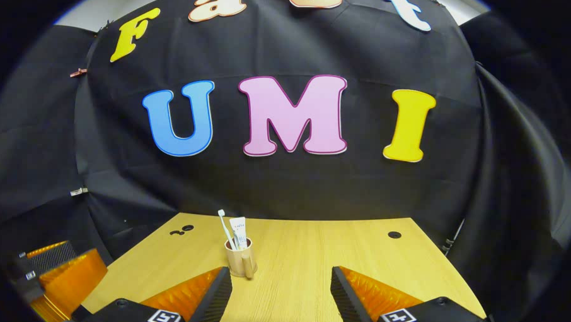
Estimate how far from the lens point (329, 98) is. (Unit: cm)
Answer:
58.2
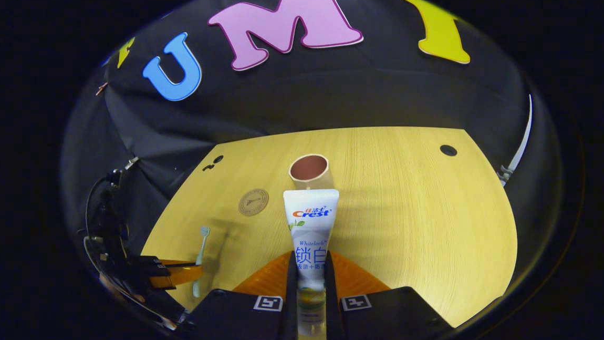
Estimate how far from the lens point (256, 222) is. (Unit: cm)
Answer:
37.1
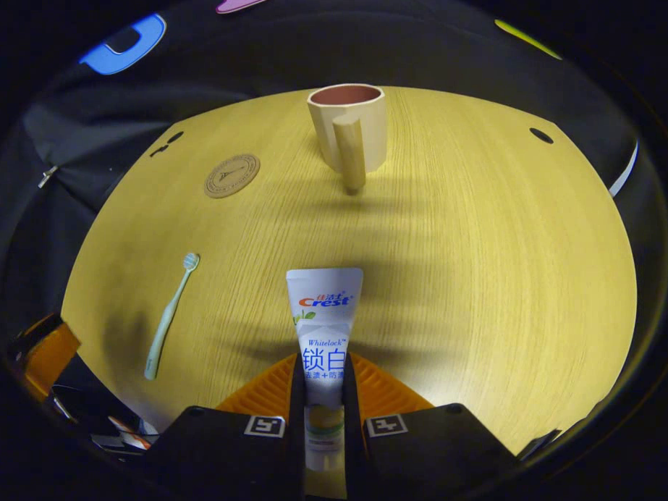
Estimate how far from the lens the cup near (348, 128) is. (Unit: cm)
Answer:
15.4
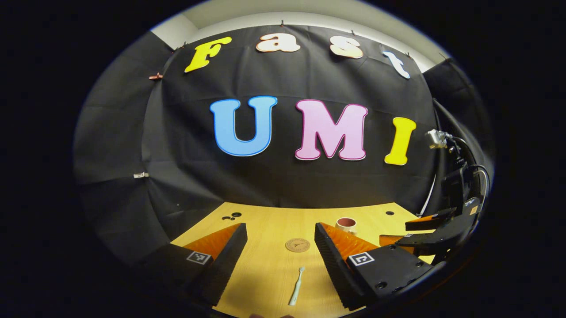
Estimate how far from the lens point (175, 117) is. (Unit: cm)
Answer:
60.7
